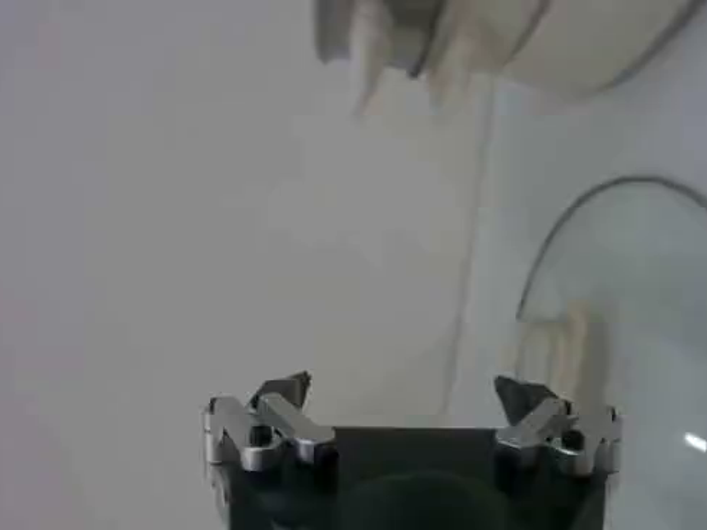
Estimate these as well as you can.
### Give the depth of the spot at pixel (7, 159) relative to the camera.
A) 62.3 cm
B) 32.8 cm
A

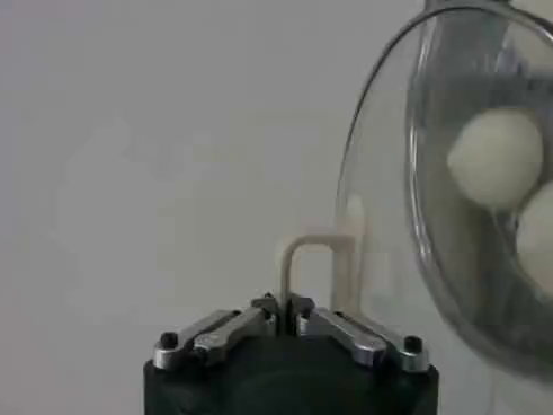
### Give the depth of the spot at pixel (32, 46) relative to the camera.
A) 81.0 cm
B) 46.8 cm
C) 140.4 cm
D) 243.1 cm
B

